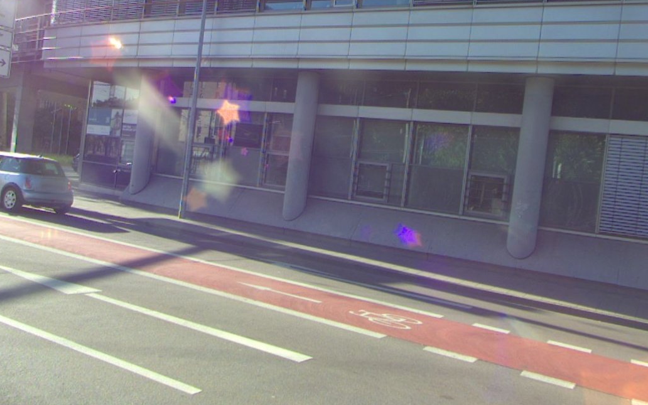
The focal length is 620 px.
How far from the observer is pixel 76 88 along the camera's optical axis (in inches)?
1105

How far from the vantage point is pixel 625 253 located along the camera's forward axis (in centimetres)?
1356

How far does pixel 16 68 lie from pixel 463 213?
2071cm

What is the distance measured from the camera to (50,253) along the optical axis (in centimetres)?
960

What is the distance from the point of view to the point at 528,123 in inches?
553

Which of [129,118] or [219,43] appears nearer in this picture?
[219,43]

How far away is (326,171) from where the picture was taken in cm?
1735

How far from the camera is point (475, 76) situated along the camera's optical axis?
1465 cm

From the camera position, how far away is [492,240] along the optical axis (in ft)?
48.1

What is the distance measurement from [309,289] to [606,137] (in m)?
8.28

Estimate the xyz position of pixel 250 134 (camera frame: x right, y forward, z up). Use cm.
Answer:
(-292, 2425, 260)

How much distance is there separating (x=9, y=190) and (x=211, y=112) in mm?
6766

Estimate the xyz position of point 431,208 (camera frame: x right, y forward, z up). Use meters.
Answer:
(2.68, 15.87, -0.15)

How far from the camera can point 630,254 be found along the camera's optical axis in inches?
533

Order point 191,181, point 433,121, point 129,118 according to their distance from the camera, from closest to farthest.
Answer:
point 433,121, point 191,181, point 129,118

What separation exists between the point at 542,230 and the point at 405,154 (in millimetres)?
3902

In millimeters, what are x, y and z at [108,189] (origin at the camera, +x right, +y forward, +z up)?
(-8195, 23126, 490)

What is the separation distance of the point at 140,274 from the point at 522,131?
30.2 feet

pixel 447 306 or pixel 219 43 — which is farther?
pixel 219 43

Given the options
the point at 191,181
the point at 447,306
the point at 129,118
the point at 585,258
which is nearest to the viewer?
the point at 447,306

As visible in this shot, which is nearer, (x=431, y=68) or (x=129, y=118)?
(x=431, y=68)

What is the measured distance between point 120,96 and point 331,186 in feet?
34.1

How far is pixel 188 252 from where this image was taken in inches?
472
